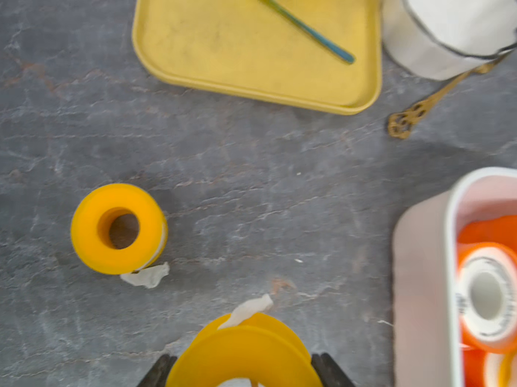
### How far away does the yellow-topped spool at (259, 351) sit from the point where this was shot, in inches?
Its depth is about 3.1in.

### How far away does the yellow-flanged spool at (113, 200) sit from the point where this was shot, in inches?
Its depth is about 6.7in.

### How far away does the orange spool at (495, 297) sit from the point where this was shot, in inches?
Its depth is about 7.0in.

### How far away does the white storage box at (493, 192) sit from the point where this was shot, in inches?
Its depth is about 7.6in.

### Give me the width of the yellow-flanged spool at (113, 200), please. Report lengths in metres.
I'd estimate 0.061m.

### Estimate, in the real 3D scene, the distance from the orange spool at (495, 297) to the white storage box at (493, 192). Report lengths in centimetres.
7.6cm or so.

